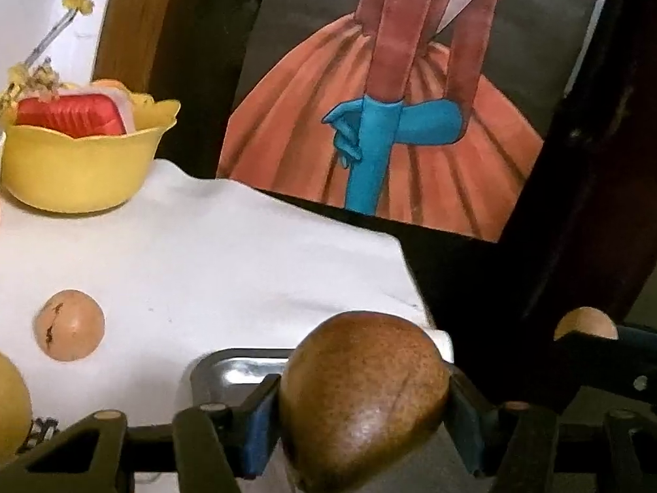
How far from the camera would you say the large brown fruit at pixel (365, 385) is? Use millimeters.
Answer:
119
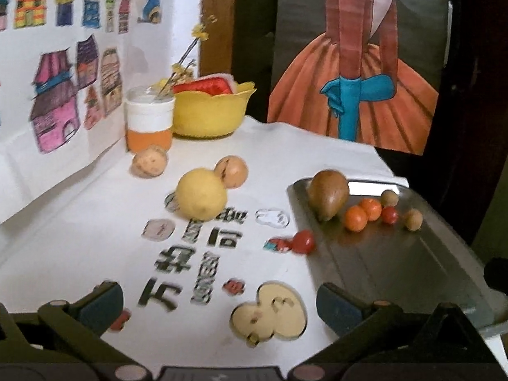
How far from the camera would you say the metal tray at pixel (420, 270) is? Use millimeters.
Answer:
270
